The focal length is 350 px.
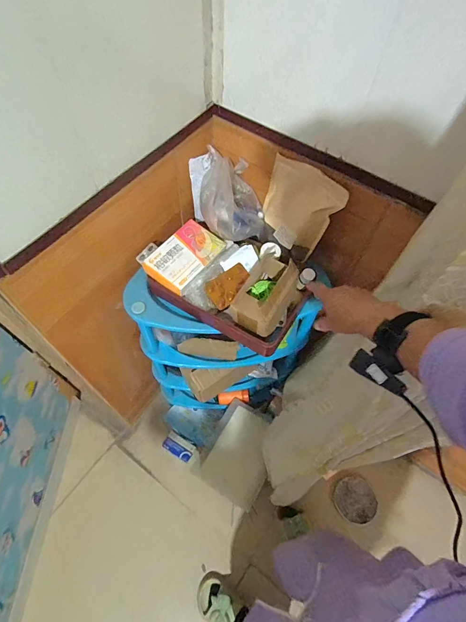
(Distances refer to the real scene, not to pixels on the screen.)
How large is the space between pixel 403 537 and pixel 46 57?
1.442 metres

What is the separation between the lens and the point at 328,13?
0.509 m

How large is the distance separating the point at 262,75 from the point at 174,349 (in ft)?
2.044

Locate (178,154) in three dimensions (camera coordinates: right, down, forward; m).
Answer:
(-0.113, -0.326, 0.723)

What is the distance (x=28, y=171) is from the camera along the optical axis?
1.626 feet

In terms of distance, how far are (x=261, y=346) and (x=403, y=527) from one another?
0.876 meters

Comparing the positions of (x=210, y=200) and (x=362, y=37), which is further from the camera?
(x=210, y=200)

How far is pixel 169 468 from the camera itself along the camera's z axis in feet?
3.938

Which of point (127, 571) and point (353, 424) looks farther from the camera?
point (127, 571)

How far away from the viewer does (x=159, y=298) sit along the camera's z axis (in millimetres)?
754

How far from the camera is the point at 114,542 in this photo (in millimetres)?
1112

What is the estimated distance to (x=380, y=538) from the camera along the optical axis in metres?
1.099

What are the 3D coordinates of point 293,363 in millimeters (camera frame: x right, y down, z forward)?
(185, 160, 1057)

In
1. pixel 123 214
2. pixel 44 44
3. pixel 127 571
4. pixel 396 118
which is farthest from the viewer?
pixel 127 571

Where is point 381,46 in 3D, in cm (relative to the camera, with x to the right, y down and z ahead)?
(21.1, -37.5, 49.6)

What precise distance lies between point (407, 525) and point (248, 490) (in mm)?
504

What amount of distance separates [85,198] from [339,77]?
1.469 ft

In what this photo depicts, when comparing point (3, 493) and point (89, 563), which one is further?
point (89, 563)

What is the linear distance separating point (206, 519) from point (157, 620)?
29.4cm

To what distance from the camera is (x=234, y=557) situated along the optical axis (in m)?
1.081

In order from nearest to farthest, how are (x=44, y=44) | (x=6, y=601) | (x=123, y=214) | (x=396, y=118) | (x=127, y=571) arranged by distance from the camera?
(x=44, y=44) < (x=396, y=118) < (x=123, y=214) < (x=6, y=601) < (x=127, y=571)

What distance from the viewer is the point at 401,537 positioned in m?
1.076

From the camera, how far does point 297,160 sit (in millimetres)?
680
